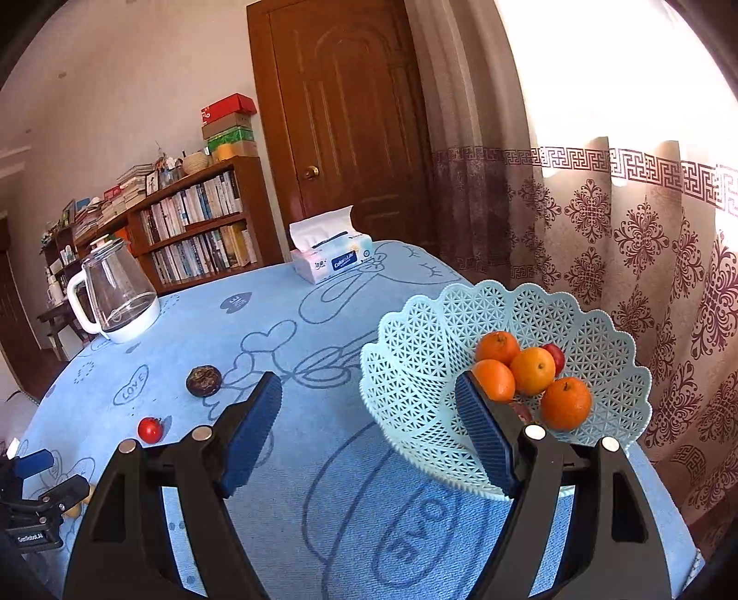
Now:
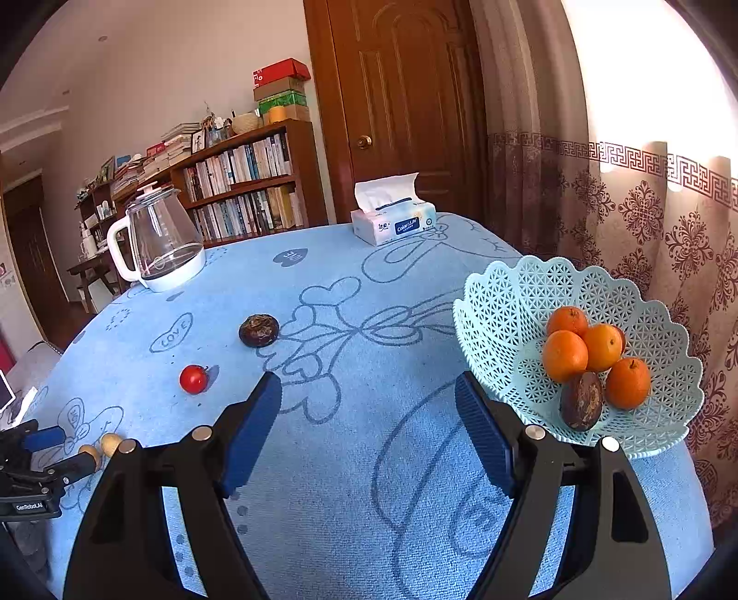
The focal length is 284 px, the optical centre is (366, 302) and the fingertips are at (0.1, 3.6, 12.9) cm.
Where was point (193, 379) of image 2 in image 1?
[149, 430]
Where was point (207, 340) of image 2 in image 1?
[161, 392]
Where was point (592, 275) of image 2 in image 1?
[525, 293]
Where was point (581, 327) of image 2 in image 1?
[510, 353]
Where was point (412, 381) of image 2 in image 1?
[338, 423]
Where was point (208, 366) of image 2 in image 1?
[162, 417]
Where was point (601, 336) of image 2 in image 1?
[529, 361]
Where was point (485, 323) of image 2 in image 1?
[405, 361]
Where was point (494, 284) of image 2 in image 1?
[415, 319]
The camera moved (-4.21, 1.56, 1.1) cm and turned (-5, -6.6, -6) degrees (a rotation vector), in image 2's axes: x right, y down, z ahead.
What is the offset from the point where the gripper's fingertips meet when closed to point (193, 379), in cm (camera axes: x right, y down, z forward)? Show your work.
In image 1: (149, 430)
Lens distortion: too large to triangulate
Depth ≈ 21.7 cm
Right of the camera ≈ -15.7 cm
Down from the camera ≈ 7.0 cm
Offset = (right, down, depth) − fingertips = (-15.7, 7.0, 21.7) − (0.1, 3.6, 12.9) = (-15.8, 3.4, 8.8) cm
If I closed now, would that point be between the fingertips? no
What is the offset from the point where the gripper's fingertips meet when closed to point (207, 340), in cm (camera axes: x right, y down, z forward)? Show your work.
In image 1: (161, 392)
Lens distortion: too large to triangulate
Depth ≈ 29.5 cm
Right of the camera ≈ -18.7 cm
Down from the camera ≈ 4.4 cm
Offset = (right, down, depth) − fingertips = (-18.7, 4.4, 29.5) − (0.1, 3.6, 12.9) = (-18.8, 0.8, 16.6) cm
If I closed now, would that point be between the fingertips? no
